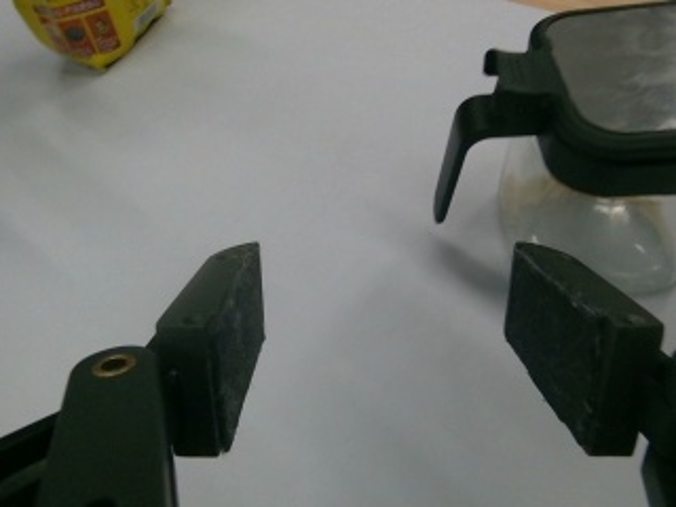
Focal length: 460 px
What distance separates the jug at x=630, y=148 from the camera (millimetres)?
approx. 128 millimetres
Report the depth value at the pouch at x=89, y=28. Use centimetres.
approx. 31.8 centimetres
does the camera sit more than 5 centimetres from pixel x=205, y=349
yes
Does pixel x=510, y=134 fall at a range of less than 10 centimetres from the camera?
no
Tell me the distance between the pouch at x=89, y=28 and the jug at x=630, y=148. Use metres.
approx. 0.341 metres
